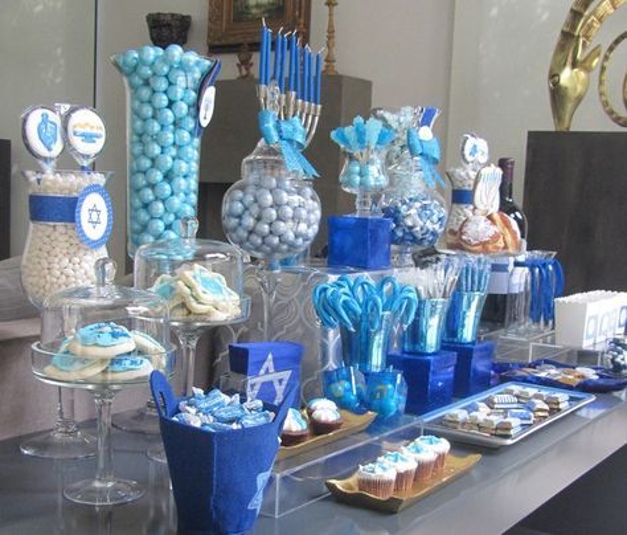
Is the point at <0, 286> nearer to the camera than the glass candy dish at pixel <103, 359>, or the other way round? the glass candy dish at pixel <103, 359>
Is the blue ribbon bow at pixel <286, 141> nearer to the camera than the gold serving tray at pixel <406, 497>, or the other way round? the gold serving tray
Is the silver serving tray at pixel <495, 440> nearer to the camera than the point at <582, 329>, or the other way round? the silver serving tray at pixel <495, 440>
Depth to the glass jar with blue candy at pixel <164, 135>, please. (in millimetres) roughly 2310 millimetres
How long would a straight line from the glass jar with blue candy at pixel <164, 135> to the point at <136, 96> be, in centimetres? roughly 8.3 centimetres
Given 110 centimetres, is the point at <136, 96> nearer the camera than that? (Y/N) N
